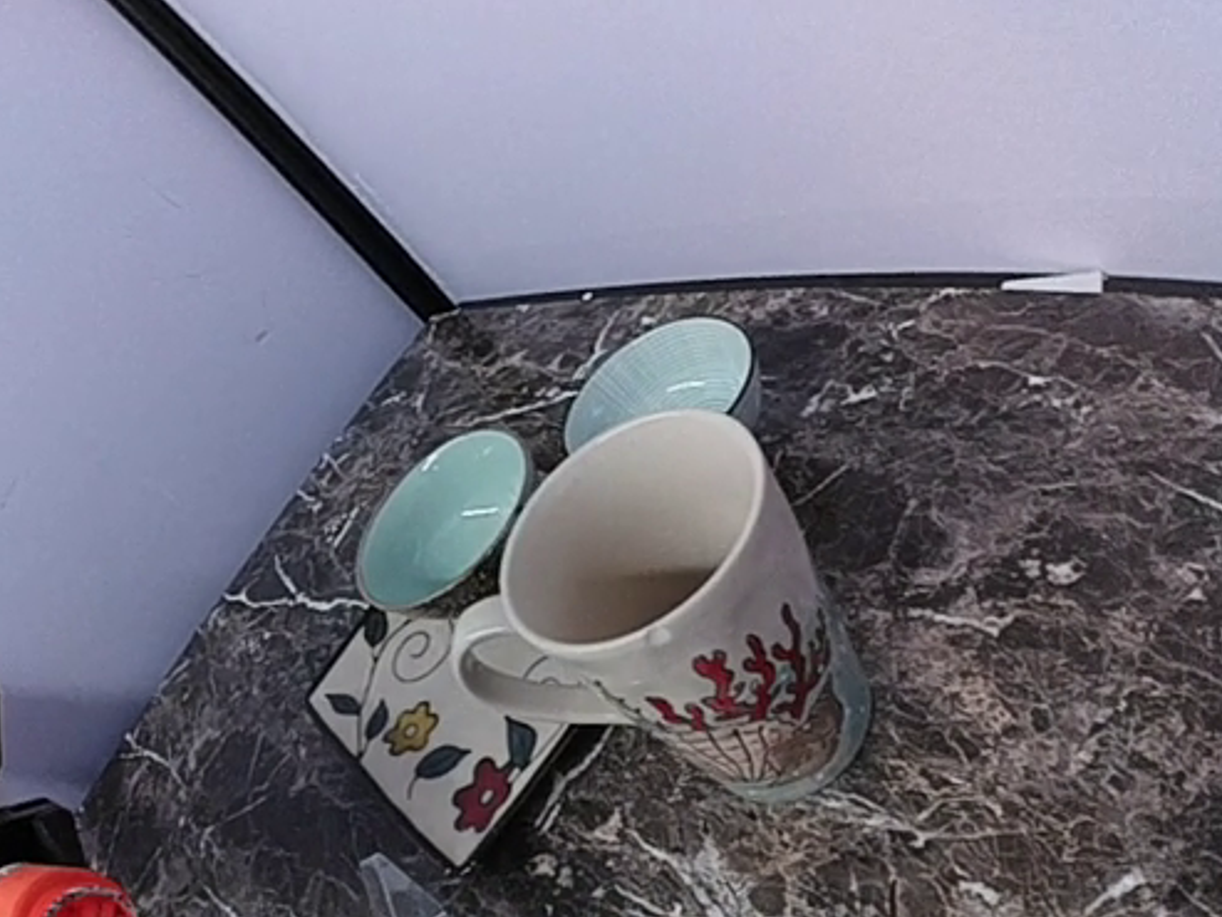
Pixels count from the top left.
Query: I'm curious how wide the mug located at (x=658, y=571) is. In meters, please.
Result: 0.124 meters
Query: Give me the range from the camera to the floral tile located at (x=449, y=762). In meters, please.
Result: 0.433 meters
